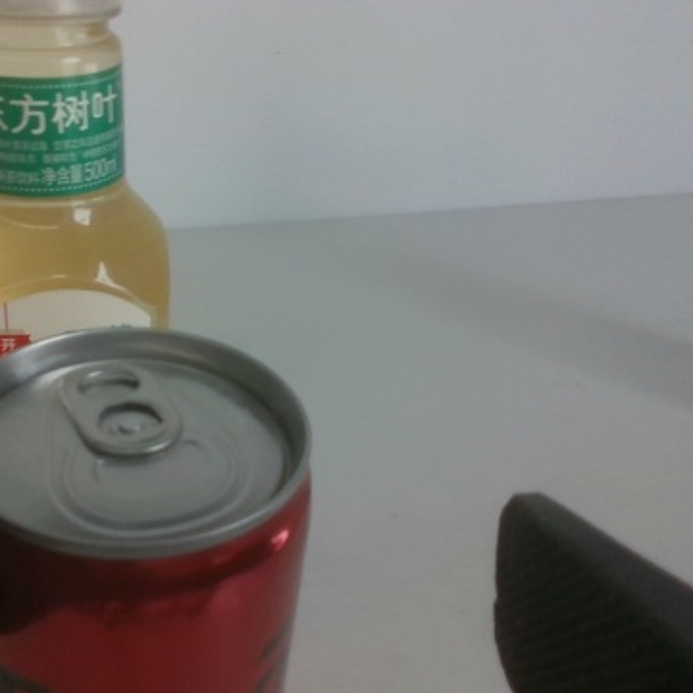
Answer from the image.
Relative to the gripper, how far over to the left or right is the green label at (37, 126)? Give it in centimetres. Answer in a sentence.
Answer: Centering the tool tip on the green label at (37, 126) calls for a sideways translation of 4 cm left.
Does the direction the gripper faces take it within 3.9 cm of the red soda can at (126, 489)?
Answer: Yes
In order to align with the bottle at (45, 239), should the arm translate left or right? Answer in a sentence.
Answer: To reach the bottle at (45, 239), the hand has to go left.
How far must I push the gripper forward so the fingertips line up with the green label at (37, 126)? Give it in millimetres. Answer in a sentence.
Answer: The green label at (37, 126) lies ahead of the gripper tips, along the gripper axis, by 95 mm.
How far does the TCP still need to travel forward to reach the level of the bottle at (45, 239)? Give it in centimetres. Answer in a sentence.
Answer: Moving straight along its axis, the tool tip reaches the level of the bottle at (45, 239) after 10 cm.
